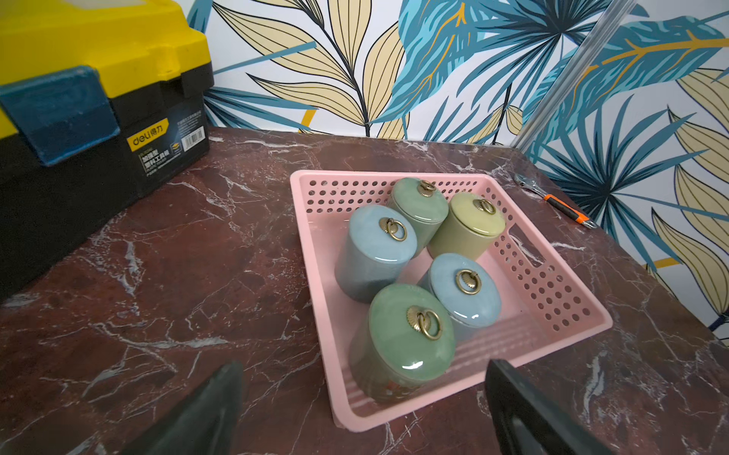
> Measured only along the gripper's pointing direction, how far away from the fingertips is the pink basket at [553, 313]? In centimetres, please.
19.9 cm
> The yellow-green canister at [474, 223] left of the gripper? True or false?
false
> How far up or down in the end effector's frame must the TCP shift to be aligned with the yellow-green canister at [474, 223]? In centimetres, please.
down 6.0 cm
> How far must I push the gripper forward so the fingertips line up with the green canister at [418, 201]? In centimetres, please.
24.3 cm
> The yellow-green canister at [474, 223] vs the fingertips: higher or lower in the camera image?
higher
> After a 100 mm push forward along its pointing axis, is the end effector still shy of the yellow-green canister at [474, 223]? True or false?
true
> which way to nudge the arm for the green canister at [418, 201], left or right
right
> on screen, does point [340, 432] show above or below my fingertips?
below
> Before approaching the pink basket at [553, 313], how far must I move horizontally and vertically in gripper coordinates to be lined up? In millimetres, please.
right 260 mm, down 171 mm
